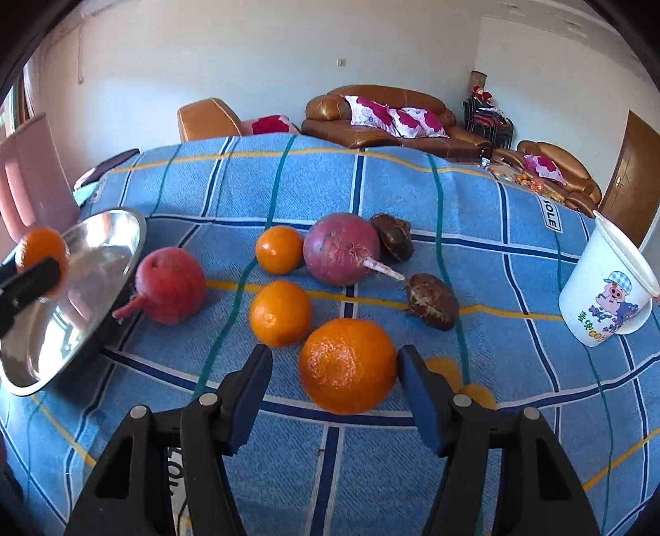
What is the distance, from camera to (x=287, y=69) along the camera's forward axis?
1723 millimetres

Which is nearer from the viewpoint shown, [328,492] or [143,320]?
[328,492]

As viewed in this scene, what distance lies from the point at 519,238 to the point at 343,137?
1.91m

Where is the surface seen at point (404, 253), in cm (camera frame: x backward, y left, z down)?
(-18.2, -5.3, -2.3)

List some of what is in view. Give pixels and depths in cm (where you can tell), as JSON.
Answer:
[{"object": "woven blue plaid cloth", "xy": [474, 206], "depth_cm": 21.5}, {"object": "white plastic cup", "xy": [609, 289]}, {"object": "round purple radish", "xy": [341, 248], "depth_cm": 15.6}, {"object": "red radish", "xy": [171, 285], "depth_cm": 13.2}]

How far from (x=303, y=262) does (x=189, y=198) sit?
6.59 inches

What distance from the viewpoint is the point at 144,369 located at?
12.5 cm

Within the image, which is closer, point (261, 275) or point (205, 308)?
point (205, 308)

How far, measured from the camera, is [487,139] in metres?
2.59

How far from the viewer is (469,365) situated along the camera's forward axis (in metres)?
0.14

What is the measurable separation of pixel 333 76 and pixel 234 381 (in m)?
2.87

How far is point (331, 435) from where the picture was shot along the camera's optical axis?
4.42 inches

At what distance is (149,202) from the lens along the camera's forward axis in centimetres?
24.3

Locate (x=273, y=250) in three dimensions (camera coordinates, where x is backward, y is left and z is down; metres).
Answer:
(-0.174, 0.041, -0.024)

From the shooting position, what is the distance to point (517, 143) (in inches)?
102.39

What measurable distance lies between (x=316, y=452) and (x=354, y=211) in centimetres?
19.0

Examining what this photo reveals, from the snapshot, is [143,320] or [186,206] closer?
[143,320]

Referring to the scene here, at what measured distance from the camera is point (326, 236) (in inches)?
6.23
